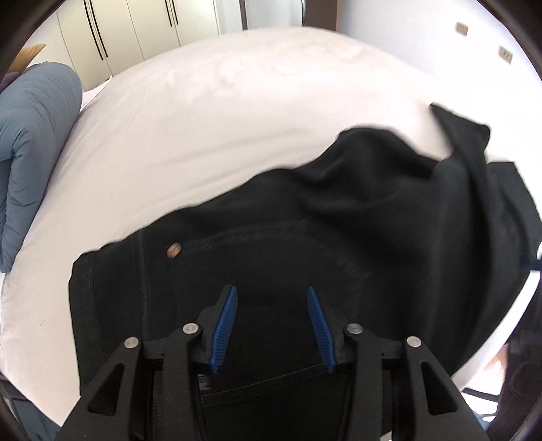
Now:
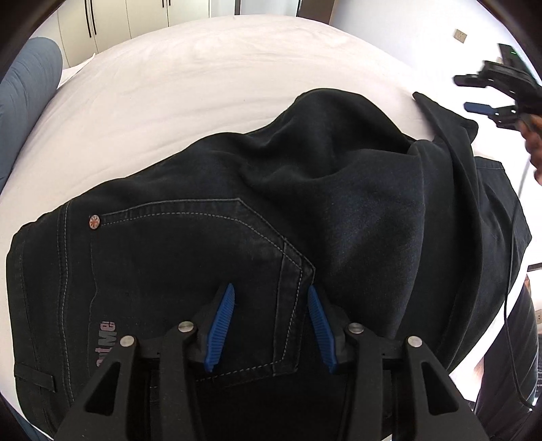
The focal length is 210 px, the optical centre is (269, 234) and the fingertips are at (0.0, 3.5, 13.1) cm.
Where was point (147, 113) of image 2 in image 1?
[192, 142]
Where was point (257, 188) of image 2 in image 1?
[316, 214]
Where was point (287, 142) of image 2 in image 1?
[339, 175]
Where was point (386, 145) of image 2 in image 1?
[412, 170]
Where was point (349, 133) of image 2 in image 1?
[384, 162]
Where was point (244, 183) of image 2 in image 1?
[305, 210]
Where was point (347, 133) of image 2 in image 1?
[383, 162]
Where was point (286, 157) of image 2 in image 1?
[338, 186]
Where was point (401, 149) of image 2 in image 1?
[426, 173]
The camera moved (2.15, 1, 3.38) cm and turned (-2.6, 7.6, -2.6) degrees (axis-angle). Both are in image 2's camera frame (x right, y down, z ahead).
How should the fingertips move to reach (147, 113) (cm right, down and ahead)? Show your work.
Same point in image 1: (192, 142)
Lens distortion: too large to triangulate
Estimated depth: about 20.8 cm
Right of the camera: about -16.1 cm
Down from the camera: about -15.9 cm
Offset = (right, down, depth) - fingertips = (-16.1, -15.9, 20.8) - (0.0, 3.5, 13.1) = (-16.1, -19.4, 7.7) cm
Between the fingers? no
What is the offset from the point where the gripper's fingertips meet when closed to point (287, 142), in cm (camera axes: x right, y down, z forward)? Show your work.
Same point in image 1: (339, 175)
Lens distortion: too large to triangulate
Estimated depth: about 14.6 cm
Right of the camera: about 1.3 cm
Down from the camera: about -6.8 cm
Offset = (right, down, depth) - fingertips = (1.3, -6.8, 14.6) - (0.0, 3.5, 13.1) = (1.3, -10.3, 1.5) cm
Between the fingers? no
